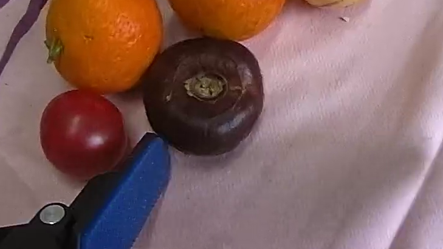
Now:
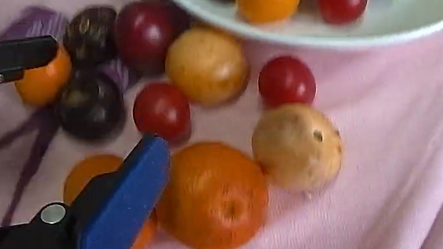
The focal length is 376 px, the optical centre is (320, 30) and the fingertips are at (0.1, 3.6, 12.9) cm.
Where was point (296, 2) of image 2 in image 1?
out of view
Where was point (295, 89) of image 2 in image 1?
out of view
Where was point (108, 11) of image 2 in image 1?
out of view
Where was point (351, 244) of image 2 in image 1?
[398, 61]
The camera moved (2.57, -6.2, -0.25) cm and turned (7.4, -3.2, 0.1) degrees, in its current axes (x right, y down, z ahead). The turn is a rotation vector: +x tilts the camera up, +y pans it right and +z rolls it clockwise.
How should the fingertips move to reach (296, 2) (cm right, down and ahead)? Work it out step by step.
Match in image 1: out of view, so can't triangulate
Estimated depth ≈ 21.1 cm
Right of the camera = (x - centre x) × depth / focal length = (296 - 320) × 21.1 / 376 = -1.3 cm
Down from the camera = (y - centre y) × depth / focal length = (2 - 30) × 21.1 / 376 = -1.6 cm
Offset = (right, down, depth) - fingertips = (-1.3, -1.6, 21.1) - (0.1, 3.6, 12.9) = (-1.4, -5.2, 8.2) cm
Between the fingers? no
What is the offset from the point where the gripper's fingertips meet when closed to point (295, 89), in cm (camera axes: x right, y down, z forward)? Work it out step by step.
Match in image 1: out of view, so can't triangulate
Estimated depth ≈ 17.8 cm
Right of the camera = (x - centre x) × depth / focal length = (295 - 320) × 17.8 / 376 = -1.2 cm
Down from the camera = (y - centre y) × depth / focal length = (89 - 30) × 17.8 / 376 = 2.8 cm
Offset = (right, down, depth) - fingertips = (-1.2, 2.8, 17.8) - (0.1, 3.6, 12.9) = (-1.3, -0.8, 4.9) cm
Between the fingers? no
